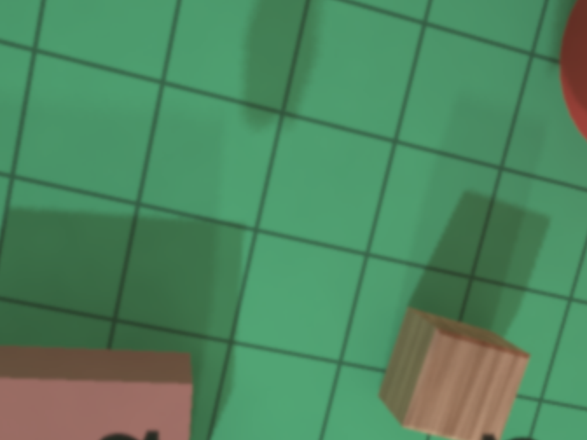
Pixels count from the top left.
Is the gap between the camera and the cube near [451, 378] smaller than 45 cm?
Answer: Yes.
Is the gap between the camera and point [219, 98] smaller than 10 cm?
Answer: No.
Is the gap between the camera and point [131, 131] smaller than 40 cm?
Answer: Yes.
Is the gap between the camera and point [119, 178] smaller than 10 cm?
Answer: No.
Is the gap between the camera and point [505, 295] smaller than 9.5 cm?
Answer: No.
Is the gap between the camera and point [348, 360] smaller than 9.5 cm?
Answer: No.
